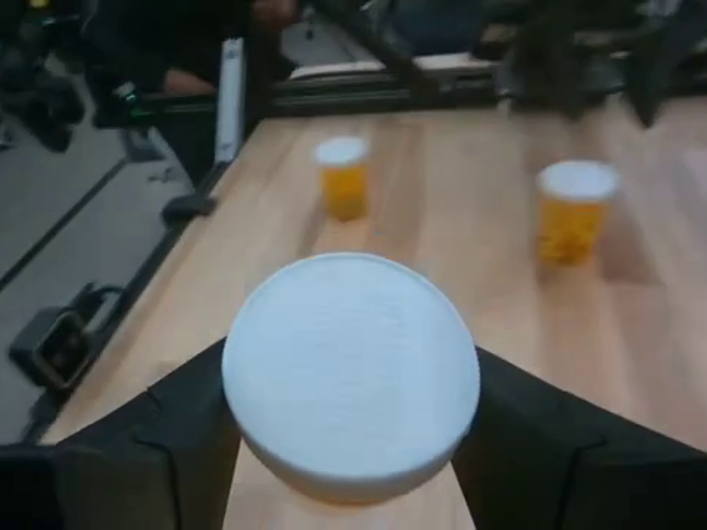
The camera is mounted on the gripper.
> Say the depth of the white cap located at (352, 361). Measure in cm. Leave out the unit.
8.0
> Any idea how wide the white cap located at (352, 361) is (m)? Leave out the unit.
0.043
